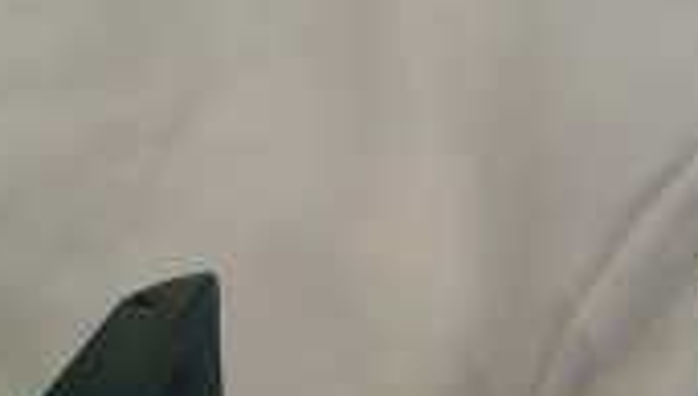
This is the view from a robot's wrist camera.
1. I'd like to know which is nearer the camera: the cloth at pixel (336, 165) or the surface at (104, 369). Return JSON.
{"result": "surface at (104, 369)"}
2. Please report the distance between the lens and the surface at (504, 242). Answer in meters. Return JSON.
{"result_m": 0.150}
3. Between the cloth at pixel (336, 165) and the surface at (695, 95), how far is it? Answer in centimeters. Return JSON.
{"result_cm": 6.5}
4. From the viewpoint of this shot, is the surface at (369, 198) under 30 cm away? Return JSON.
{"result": true}
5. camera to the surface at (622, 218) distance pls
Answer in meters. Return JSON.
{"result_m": 0.149}
